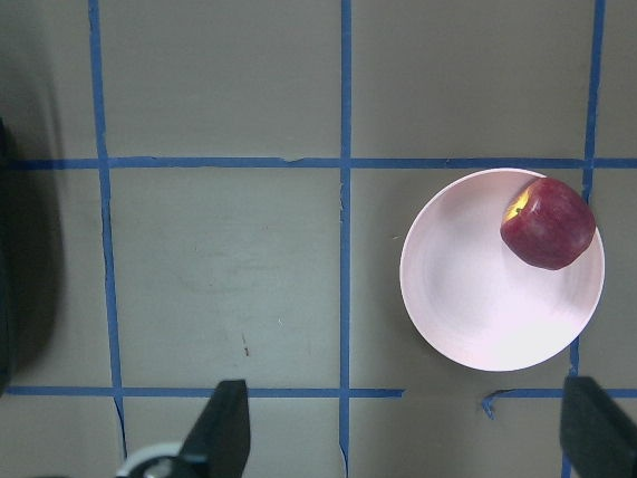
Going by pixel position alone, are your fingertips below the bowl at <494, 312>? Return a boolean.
True.
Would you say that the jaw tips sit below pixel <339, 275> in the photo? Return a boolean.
True.
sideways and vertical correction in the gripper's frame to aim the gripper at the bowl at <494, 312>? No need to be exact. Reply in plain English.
Aligning the claw with the bowl at <494, 312> in the tool frame takes 11 cm to the right and 8 cm down.
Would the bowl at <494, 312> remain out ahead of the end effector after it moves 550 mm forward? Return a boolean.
False
